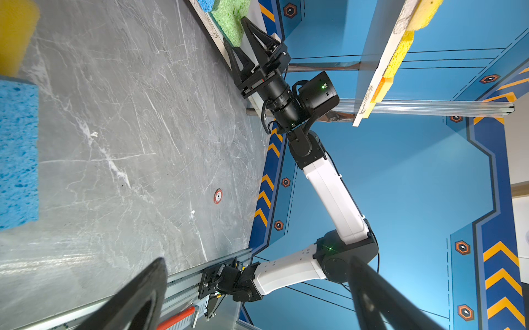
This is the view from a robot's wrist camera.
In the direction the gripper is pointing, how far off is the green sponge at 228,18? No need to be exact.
33 cm

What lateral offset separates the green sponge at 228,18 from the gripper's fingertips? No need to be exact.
left: 5 cm

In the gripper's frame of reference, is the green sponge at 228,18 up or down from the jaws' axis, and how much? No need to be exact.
up: 15 cm

